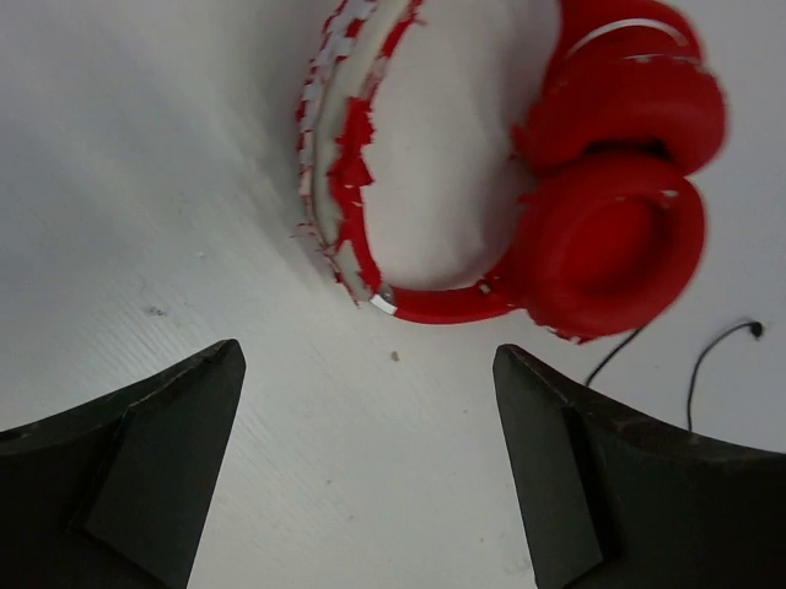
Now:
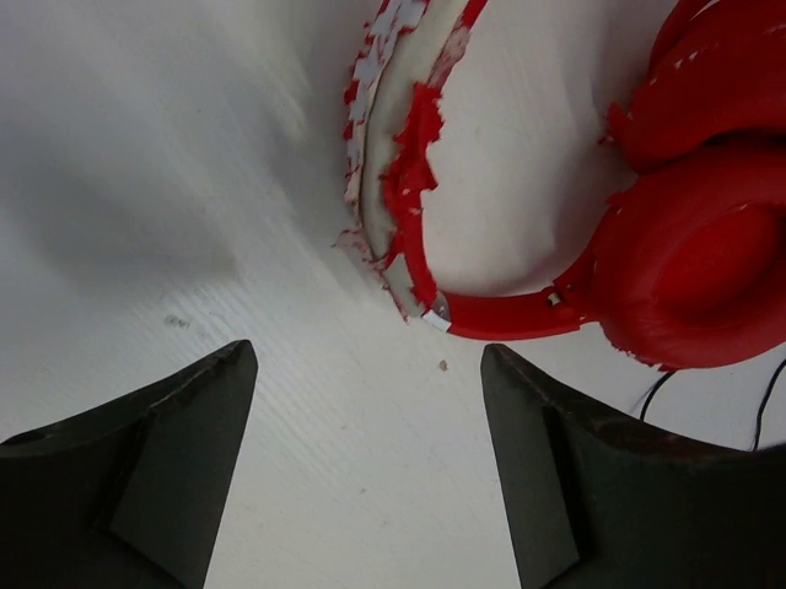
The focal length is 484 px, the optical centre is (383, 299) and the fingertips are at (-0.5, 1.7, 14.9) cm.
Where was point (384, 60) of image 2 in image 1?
[326, 83]
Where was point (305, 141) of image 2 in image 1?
[265, 153]
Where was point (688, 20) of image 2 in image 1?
[563, 59]
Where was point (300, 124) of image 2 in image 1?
[260, 139]
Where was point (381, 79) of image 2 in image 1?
[324, 97]
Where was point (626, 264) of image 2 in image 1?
[540, 250]
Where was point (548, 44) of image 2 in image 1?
[460, 79]
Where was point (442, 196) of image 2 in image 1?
[383, 202]
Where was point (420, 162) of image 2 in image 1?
[358, 161]
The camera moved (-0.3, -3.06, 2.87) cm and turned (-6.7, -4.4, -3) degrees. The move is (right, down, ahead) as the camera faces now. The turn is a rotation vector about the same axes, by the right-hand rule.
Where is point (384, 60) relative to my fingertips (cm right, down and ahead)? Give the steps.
Match in image 1: (326, 83)
Lens distortion: small
Without the rotation = (326, 83) rotated by (6.7, 4.4, 3) degrees = (375, 11)
Disparity in y = 11 − 60 = -49 px
Pixels from centre = 11 − 299 = -288 px
Depth = (focal length × move down − pixels from centre × move ahead) / disparity = (484 × (-3.06) − (-288) × 2.87) / (-49) = (-1481.04 − (-826.56)) / (-49) = -654.48 / (-49) = 13.4 cm
Right of the camera = (x − centre x) × depth / focal length = (384 − 383) × 13.4 / 484 = 0.0 cm
Down from the camera = (y − centre y) × depth / focal length = (60 − 299) × 13.4 / 484 = -6.6 cm
From the fingertips = (right, down, depth) − fingertips = (0.0, -6.6, 13.4) − (-0.5, 1.7, 14.9) = (0.5, -8.3, -1.5) cm
Is that point where the fingertips would close? no
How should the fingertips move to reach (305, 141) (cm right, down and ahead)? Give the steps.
Match in image 1: (265, 153)
Lens distortion: small
Without the rotation = (265, 153) rotated by (6.7, 4.4, 3) degrees = (309, 86)
Disparity in y = 86 − 141 = -55 px
Pixels from centre = 86 − 299 = -213 px
Depth = (focal length × move down − pixels from centre × move ahead) / disparity = (484 × (-3.06) − (-213) × 2.87) / (-55) = (-1481.04 − (-611.31)) / (-55) = -869.73 / (-55) = 15.8 cm
Right of the camera = (x − centre x) × depth / focal length = (305 − 383) × 15.8 / 484 = -2.5 cm
Down from the camera = (y − centre y) × depth / focal length = (141 − 299) × 15.8 / 484 = -5.2 cm
From the fingertips = (right, down, depth) − fingertips = (-2.5, -5.2, 15.8) − (-0.5, 1.7, 14.9) = (-2.0, -6.9, 0.9) cm
Is that point where the fingertips would close? no
